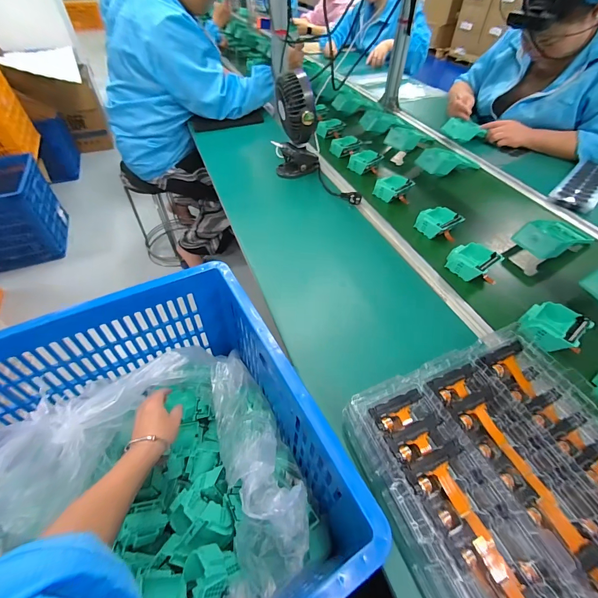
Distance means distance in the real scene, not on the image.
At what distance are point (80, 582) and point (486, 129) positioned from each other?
1.42 metres

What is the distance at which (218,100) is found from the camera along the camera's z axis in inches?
43.89

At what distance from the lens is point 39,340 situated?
48.0cm

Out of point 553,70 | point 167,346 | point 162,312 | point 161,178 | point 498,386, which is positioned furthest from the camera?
point 161,178

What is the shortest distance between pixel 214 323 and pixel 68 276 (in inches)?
63.00

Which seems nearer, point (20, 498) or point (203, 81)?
point (20, 498)

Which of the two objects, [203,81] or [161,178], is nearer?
[203,81]

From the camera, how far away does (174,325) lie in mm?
604

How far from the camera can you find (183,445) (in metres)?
0.63

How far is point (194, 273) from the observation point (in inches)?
21.59

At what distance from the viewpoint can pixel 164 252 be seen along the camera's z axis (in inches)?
72.55

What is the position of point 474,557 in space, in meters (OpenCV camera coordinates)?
(0.167, 0.245, 0.297)

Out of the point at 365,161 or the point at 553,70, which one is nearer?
the point at 365,161

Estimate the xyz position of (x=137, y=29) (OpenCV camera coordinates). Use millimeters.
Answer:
(-519, -867, 1005)

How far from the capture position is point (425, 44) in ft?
5.89

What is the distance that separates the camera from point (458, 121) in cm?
104.6

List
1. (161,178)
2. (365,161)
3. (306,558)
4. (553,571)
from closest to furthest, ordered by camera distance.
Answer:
(553,571)
(306,558)
(365,161)
(161,178)

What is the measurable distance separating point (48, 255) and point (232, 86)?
4.914 ft

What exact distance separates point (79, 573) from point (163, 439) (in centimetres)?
21.5

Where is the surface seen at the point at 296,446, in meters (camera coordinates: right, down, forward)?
(-0.005, 0.261, 0.554)

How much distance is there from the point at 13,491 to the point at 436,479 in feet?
2.08

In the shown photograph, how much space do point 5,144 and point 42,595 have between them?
240.8 centimetres

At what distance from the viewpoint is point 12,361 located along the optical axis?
476 millimetres
